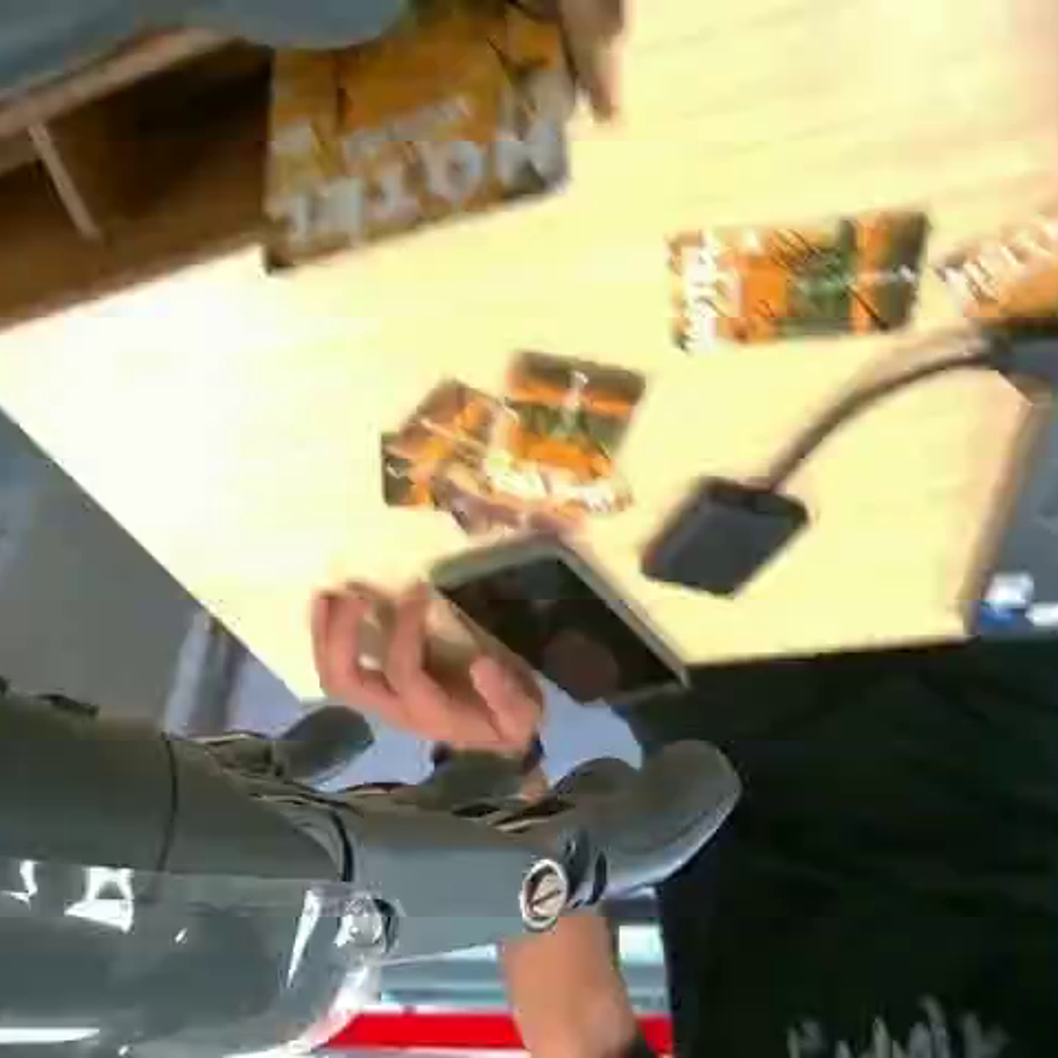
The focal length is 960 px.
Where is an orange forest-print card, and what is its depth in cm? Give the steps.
Pixel: (796, 281)
Opposite edges: (675, 292), (920, 267)
Apparent span = √((920 - 675)² + (292 - 267)²) = 246 px
Physical span ≈ 10.1 cm
Distance = focal length × physical span / apparent span = 960 × 10.1 / 246 = 39.4 cm
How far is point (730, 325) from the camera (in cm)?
42.8
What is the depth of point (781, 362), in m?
0.448
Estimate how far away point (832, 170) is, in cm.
35.5
